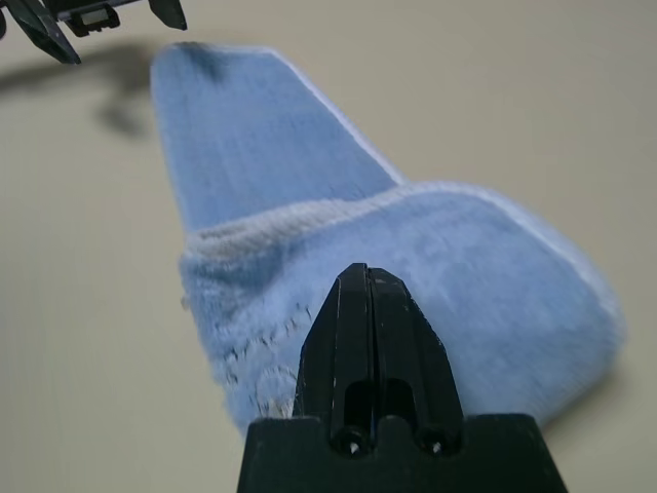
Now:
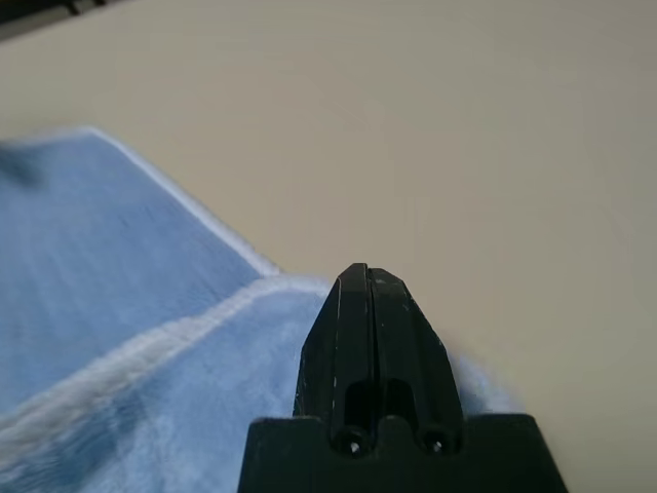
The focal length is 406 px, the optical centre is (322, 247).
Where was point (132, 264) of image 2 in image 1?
[296, 156]
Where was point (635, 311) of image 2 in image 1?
out of view
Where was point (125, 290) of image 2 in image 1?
[289, 172]
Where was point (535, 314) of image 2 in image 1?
[637, 283]
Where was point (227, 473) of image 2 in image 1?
hidden
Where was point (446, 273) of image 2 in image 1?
[560, 231]
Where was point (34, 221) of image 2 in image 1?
[221, 109]
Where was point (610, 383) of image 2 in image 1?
out of view
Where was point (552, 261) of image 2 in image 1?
out of view
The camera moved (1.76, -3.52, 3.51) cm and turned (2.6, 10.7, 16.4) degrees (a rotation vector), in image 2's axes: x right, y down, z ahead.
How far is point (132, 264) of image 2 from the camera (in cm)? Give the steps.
Same point in image 1: (296, 156)
Lens distortion: small
Without the rotation = (296, 156) rotated by (-2.6, -10.7, -16.4) degrees = (197, 194)
Parallax in y = 194 − 264 = -70 px
Pixels from centre = 194 − 247 = -53 px
Depth = (focal length × move down − pixels from centre × move ahead) / parallax = (406 × (-3.52) − (-53) × 3.51) / (-70) = (-1429.12 − (-186.03)) / (-70) = -1243.09 / (-70) = 17.8 cm
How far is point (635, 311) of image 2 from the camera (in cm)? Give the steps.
Same point in image 1: out of view, so can't triangulate
Depth ≈ 14.6 cm
